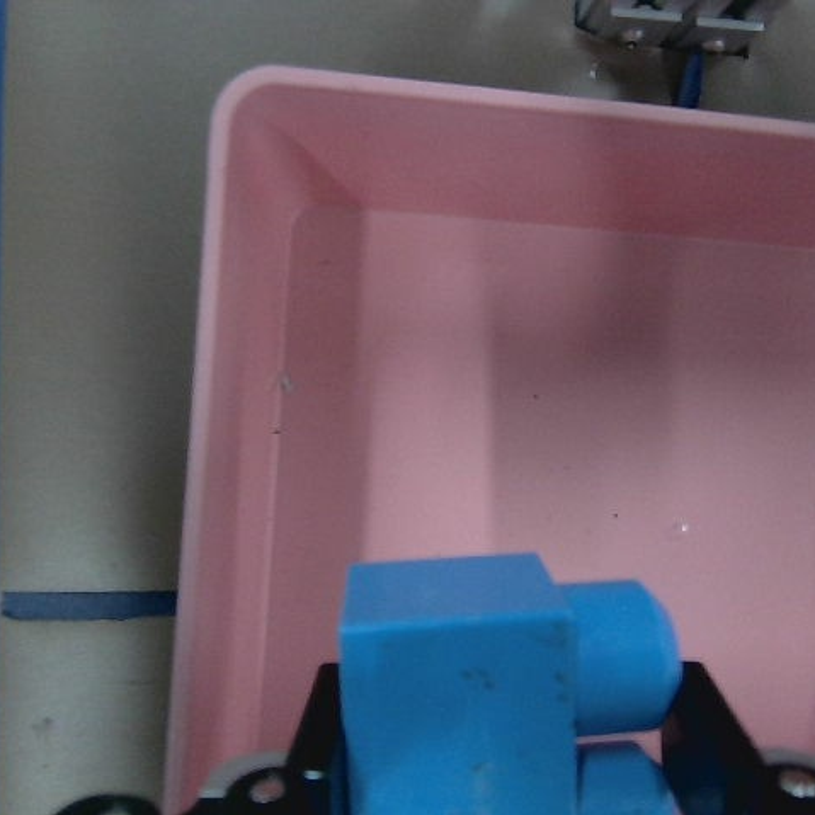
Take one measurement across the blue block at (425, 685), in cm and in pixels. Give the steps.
Actual span ≈ 4.0 cm
Endpoints: (342, 685), (572, 685)
Span in pixels = 572 − 342 = 230 px
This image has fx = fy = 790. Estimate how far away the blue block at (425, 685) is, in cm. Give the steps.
Distance = focal length × actual span / span in pixels = 790 × 4.0 / 230 = 13.7 cm
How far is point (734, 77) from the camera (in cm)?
30.0
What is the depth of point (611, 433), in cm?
30.0
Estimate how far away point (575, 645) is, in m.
0.14
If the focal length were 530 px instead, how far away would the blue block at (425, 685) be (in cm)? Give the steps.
Distance = focal length × actual span / span in pixels = 530 × 4.0 / 230 = 9.2 cm
